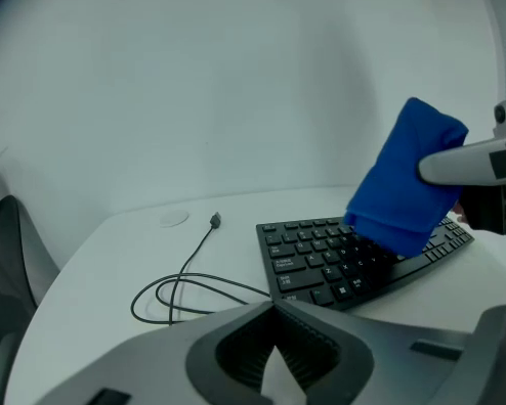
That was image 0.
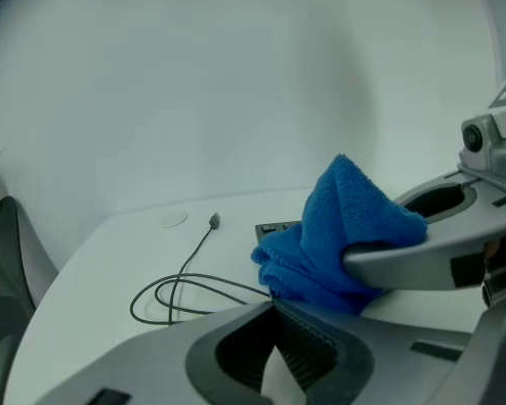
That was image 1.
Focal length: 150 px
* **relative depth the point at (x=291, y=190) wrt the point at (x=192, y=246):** 0.165 meters.
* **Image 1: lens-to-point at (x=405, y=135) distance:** 0.379 meters.
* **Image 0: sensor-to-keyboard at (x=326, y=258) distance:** 0.144 meters.
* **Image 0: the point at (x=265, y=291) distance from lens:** 0.148 meters.
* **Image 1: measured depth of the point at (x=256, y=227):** 0.209 meters.
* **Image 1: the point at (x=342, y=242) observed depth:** 0.067 meters.
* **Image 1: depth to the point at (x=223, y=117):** 0.316 meters.
